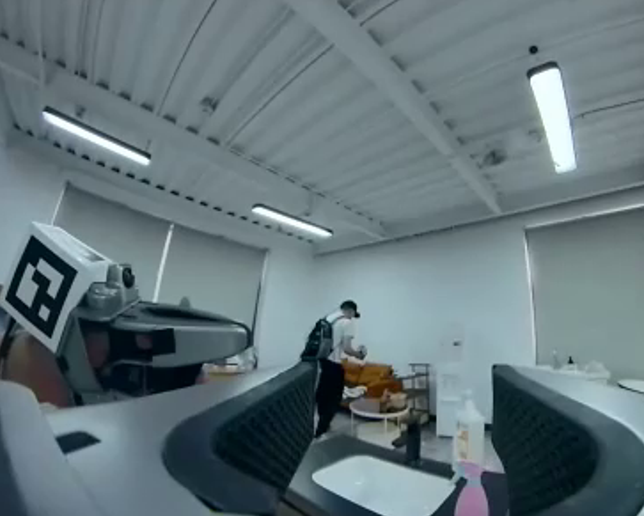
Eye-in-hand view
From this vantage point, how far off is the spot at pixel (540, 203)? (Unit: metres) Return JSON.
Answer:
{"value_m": 2.328}
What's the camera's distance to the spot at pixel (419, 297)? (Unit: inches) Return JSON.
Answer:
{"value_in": 141.8}
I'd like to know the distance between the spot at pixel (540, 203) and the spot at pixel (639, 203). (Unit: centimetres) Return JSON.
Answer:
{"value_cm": 123.1}
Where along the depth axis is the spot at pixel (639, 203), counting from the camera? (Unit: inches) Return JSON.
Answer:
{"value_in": 61.5}
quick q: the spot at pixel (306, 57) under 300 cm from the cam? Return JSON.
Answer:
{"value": true}
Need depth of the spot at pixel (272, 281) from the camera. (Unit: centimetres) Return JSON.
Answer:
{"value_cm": 496.2}
